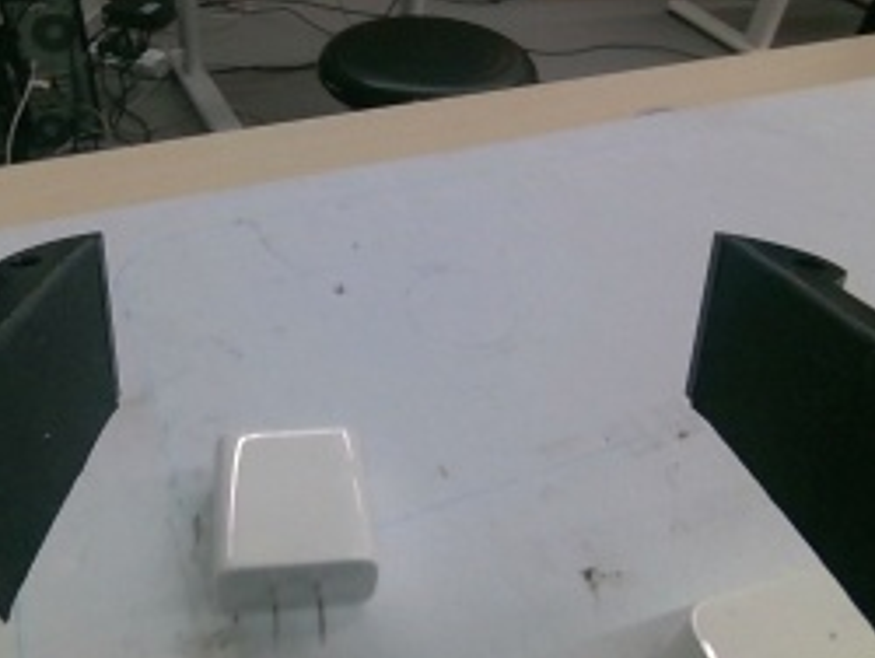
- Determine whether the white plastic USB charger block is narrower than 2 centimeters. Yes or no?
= no
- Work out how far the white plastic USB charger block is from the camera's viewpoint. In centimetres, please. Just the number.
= 22.4
